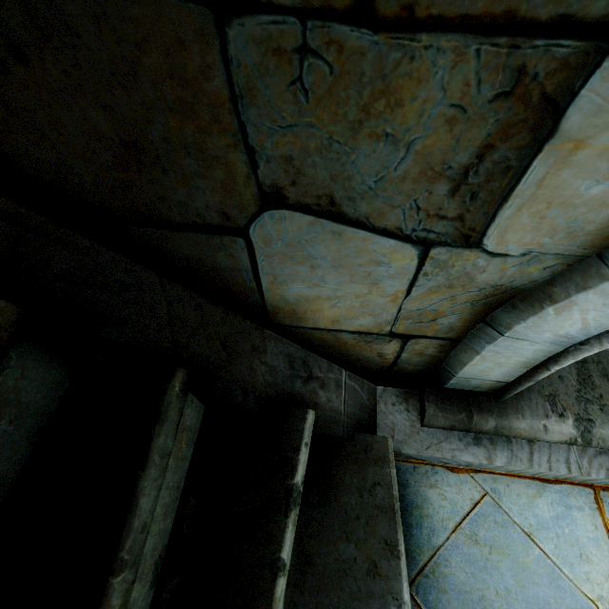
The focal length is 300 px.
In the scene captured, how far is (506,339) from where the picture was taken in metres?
0.97

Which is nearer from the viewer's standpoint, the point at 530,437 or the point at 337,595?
the point at 337,595

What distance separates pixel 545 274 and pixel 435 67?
60 cm

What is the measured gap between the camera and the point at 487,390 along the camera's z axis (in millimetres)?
1335

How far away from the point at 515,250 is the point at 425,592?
1.26 m

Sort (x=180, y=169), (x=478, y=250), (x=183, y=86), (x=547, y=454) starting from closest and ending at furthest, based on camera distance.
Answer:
(x=183, y=86) < (x=180, y=169) < (x=478, y=250) < (x=547, y=454)

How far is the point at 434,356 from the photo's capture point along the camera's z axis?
123cm

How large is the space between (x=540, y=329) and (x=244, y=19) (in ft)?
3.39

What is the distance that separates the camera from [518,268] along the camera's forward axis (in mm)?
774

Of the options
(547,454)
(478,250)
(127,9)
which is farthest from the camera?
(547,454)

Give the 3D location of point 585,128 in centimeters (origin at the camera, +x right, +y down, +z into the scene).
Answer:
(46, -29, 50)

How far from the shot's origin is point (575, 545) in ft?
3.92

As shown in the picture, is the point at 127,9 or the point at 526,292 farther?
the point at 526,292

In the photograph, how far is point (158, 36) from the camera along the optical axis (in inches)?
18.3

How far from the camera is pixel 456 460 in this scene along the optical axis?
4.10 ft

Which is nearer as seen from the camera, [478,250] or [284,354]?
[478,250]

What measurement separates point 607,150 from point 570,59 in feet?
0.62

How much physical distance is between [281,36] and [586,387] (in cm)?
175

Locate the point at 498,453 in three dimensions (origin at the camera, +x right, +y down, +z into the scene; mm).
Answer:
(793, 610, 1247)

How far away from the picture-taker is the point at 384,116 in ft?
1.70

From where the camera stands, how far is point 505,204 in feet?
2.06

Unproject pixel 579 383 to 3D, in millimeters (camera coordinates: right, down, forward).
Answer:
(1228, 351, 1362)

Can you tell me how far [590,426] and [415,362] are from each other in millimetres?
758
